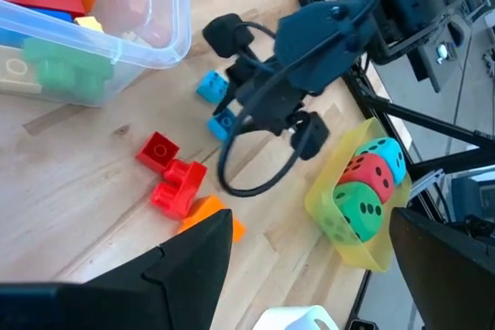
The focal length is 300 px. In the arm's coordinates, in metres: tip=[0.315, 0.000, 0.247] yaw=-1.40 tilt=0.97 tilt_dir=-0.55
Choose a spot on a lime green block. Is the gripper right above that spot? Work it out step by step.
Lime green block: at (357, 201)
Where the gripper would land: (113, 249)
Offset right in the image ≈ 0.316 m
Offset up in the image ≈ 0.084 m
Image right, in the arm's axes = (cos(yaw), sin(yaw)) = (cos(-1.40), sin(-1.40)) = (0.170, -0.985)
Image up, in the arm's axes = (-sin(yaw), cos(yaw)) = (0.985, 0.170)
Move = offset right × image right + offset up × image up = 0.316 × (0.170, -0.985) + 0.084 × (0.985, 0.170) = (0.136, -0.297) m
New position = tip + move = (0.315, 0.000) + (0.136, -0.297) = (0.451, -0.297) m
Distance to move = √(0.136² + (-0.297)²) = 0.327 m
Lined up (within 0.02 m)? 0.327 ≥ 0.02, so no
